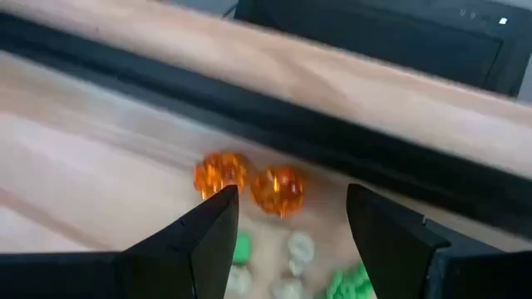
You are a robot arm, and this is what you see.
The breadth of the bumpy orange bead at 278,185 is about 0.02 m.
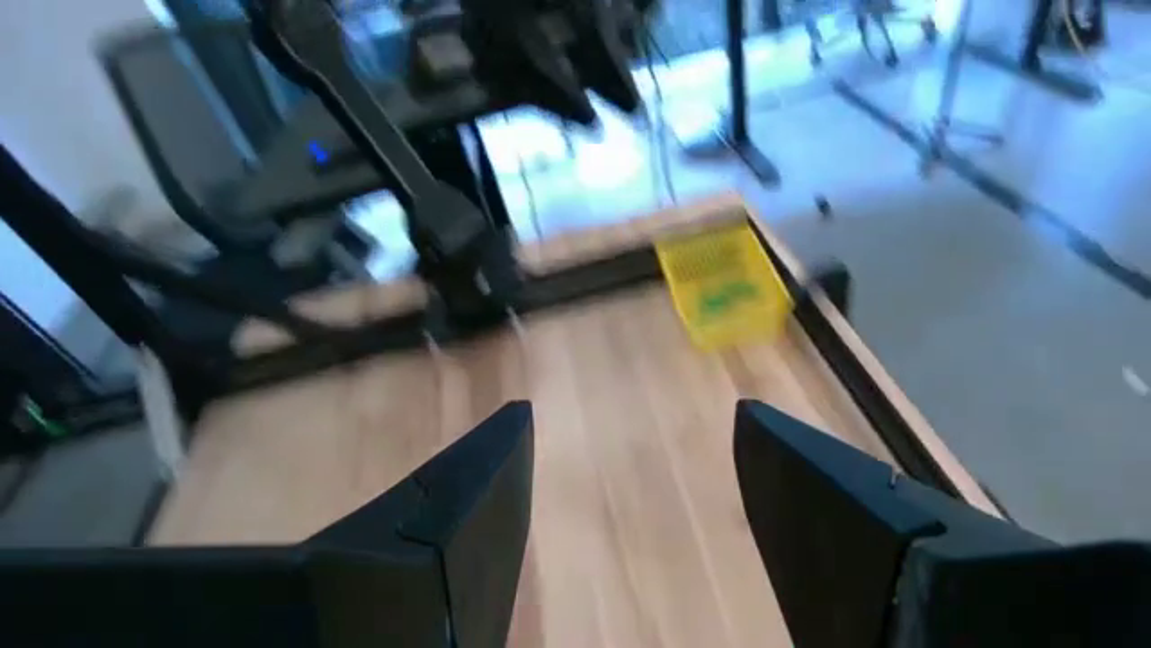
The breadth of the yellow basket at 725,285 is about 0.12 m.
